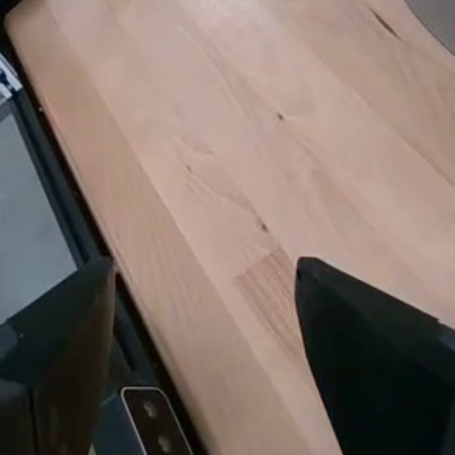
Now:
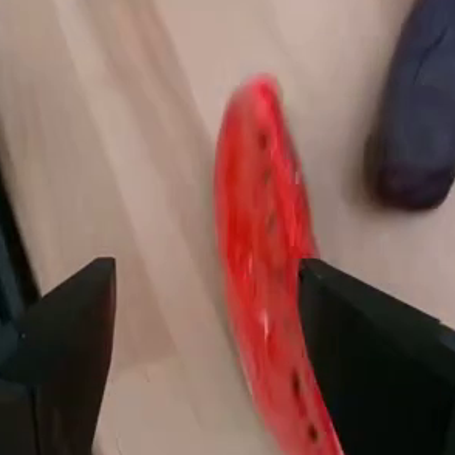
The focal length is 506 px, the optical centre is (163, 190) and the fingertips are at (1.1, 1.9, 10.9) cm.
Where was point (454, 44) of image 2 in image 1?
out of view
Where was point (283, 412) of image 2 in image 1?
out of view
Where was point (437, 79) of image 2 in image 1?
out of view
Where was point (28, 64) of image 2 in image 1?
[212, 353]
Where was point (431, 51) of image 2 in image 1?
out of view
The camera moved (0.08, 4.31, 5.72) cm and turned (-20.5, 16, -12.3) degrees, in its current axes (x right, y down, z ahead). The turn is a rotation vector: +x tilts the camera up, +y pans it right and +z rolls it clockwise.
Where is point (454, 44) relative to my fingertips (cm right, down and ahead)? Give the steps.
Match in image 1: out of view, so can't triangulate
Depth ≈ 19.1 cm
Right of the camera = (x − centre x) × depth ÷ focal length = (454 − 163) × 19.1 ÷ 506 = 11.0 cm
Down from the camera = (y − centre y) × depth ÷ focal length = (44 − 190) × 19.1 ÷ 506 = -5.5 cm
Offset = (right, down, depth) − fingertips = (11.0, -5.5, 19.1) − (1.1, 1.9, 10.9) = (9.9, -7.4, 8.2) cm
If I closed now, would that point be between the fingertips? no
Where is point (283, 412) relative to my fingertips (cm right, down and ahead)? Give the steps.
Match in image 1: out of view, so can't triangulate
Depth ≈ 17.7 cm
Right of the camera = (x − centre x) × depth ÷ focal length = (283 − 163) × 17.7 ÷ 506 = 4.2 cm
Down from the camera = (y − centre y) × depth ÷ focal length = (412 − 190) × 17.7 ÷ 506 = 7.8 cm
Offset = (right, down, depth) − fingertips = (4.2, 7.8, 17.7) − (1.1, 1.9, 10.9) = (3.1, 5.9, 6.8) cm
If I closed now, would that point be between the fingertips? no
